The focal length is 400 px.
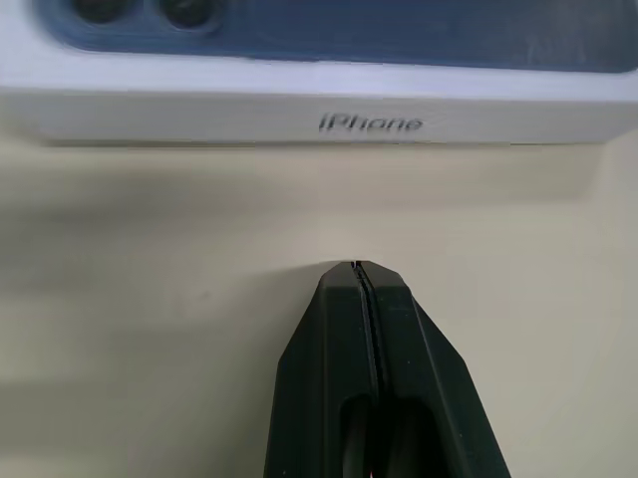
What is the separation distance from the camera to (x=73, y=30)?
70 mm

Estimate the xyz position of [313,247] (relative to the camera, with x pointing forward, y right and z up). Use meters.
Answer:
(0.100, -0.001, -0.002)

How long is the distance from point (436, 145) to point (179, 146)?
6.6 centimetres

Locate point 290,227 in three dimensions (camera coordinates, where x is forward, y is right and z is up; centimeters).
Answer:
(9.9, -0.7, 0.3)

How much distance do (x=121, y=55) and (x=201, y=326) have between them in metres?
0.06

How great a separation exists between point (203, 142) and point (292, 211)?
1.05 inches

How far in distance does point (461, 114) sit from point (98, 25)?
77 mm

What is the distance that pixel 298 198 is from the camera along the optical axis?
0.10 meters

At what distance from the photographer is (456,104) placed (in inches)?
4.16

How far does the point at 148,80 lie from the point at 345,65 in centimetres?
4.0

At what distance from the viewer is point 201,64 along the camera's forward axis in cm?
7.5

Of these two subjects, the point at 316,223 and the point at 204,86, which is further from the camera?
the point at 316,223

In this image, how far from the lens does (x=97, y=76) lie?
0.07m

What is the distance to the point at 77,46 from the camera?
0.233 feet

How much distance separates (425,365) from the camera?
6.1cm

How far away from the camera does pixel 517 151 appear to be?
111mm

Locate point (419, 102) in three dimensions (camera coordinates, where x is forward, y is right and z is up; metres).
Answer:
(0.101, 0.026, 0.036)

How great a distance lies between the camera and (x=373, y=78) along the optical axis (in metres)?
0.09

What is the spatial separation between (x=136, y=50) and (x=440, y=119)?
6.7 centimetres

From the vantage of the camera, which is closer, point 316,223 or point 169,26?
point 169,26
